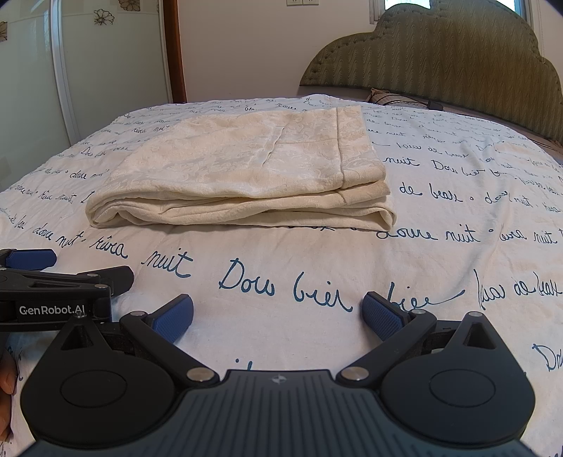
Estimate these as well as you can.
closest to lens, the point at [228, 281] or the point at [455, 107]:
The point at [228, 281].
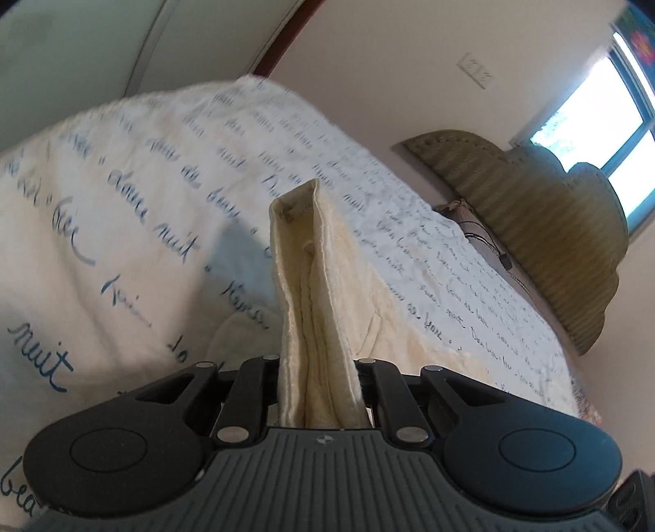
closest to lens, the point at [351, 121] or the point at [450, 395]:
The point at [450, 395].
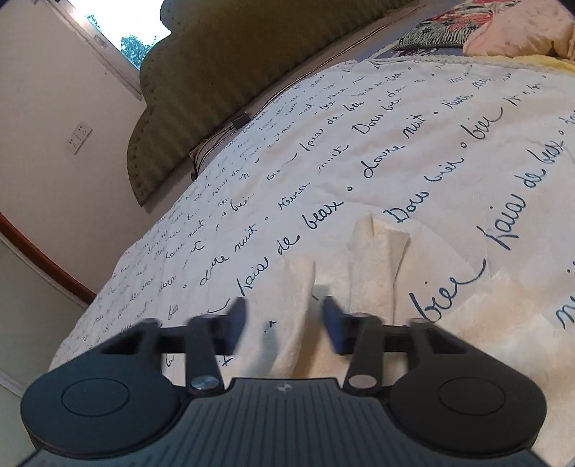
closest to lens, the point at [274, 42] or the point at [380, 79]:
The point at [380, 79].
